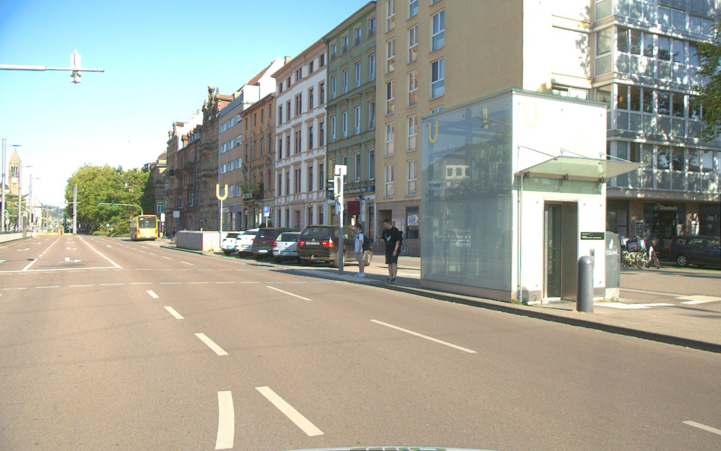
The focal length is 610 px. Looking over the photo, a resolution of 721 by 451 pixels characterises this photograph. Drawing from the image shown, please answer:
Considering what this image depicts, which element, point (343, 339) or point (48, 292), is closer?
point (343, 339)

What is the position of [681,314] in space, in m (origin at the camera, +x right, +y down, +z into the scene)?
(5.83, 1.63, 11.21)

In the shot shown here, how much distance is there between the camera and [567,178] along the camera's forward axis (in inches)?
514

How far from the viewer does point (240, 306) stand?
38.2ft

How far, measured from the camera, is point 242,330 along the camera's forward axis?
8930mm

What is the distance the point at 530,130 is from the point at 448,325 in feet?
16.2

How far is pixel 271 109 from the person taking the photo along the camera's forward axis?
64880mm

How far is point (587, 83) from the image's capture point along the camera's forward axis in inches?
1217

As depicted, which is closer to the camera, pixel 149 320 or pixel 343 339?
pixel 343 339

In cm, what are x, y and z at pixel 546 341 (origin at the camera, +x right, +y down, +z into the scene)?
(255, 162, 859)

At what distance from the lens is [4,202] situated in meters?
53.7

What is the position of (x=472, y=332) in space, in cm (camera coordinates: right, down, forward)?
(162, 160, 924)

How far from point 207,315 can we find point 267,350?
3288 millimetres

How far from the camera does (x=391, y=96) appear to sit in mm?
41174

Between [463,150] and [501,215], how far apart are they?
197 cm

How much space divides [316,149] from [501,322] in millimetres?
44427

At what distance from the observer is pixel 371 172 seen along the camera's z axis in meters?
44.6

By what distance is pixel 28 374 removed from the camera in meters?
6.37

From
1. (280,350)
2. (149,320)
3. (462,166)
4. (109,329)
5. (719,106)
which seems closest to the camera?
(280,350)

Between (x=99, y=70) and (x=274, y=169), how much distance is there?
46.2m

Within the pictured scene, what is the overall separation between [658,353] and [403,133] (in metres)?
32.4

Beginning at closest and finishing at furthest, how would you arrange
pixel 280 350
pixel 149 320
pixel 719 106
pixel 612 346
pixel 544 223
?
pixel 280 350, pixel 612 346, pixel 149 320, pixel 544 223, pixel 719 106

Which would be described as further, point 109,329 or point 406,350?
point 109,329
